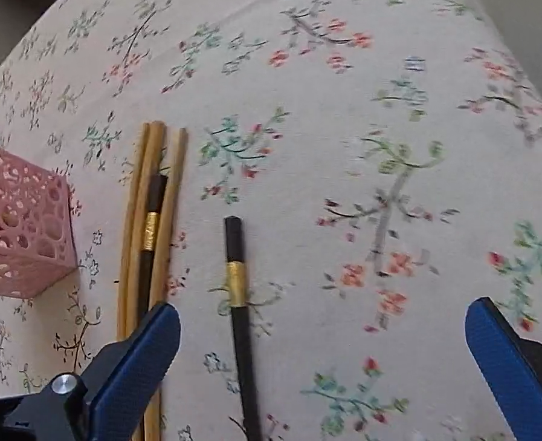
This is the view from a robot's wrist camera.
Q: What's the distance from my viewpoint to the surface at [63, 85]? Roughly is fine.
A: 26 cm
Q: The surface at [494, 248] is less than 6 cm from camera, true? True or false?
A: false
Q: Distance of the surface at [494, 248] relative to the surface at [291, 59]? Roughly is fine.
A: 13 cm
